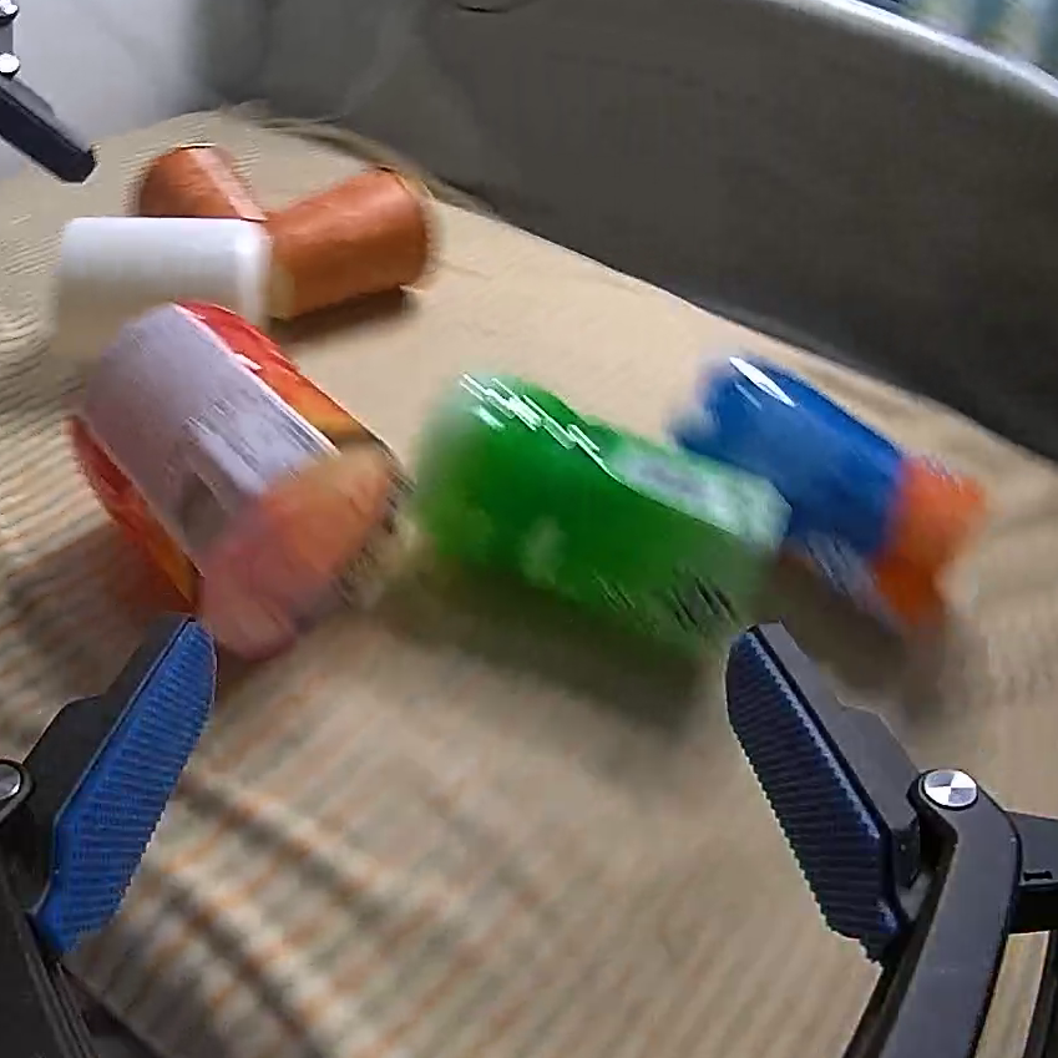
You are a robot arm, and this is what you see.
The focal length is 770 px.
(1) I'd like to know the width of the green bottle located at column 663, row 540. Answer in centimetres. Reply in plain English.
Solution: From the image, the width of the green bottle located at column 663, row 540 is estimated at 5.8 cm.
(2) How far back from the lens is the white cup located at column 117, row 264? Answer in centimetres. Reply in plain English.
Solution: The estimated depth of the white cup located at column 117, row 264 from the camera is 31.4 cm.
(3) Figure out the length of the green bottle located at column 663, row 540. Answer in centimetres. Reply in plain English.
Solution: The longest visible dimension of the green bottle located at column 663, row 540 is 11.7 cm.
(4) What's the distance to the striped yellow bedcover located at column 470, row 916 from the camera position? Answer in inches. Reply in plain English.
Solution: From where the picture was taken, the striped yellow bedcover located at column 470, row 916 is about 7.0 in away.
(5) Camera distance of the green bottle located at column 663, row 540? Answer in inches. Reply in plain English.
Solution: Measured from the camera, the green bottle located at column 663, row 540 is 9.0 in away.
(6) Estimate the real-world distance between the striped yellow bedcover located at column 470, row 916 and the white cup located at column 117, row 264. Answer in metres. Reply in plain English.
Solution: The direct distance between the striped yellow bedcover located at column 470, row 916 and the white cup located at column 117, row 264 works out to 0.291 m.
